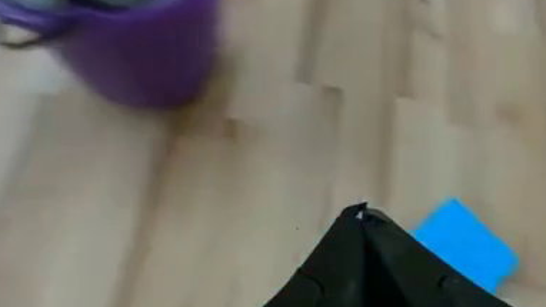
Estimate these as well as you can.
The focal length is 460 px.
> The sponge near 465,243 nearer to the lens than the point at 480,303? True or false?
false
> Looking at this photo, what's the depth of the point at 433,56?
389 mm
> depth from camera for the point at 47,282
309 mm
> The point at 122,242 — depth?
320 mm
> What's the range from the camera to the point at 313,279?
71 mm
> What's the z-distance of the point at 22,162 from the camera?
347 mm
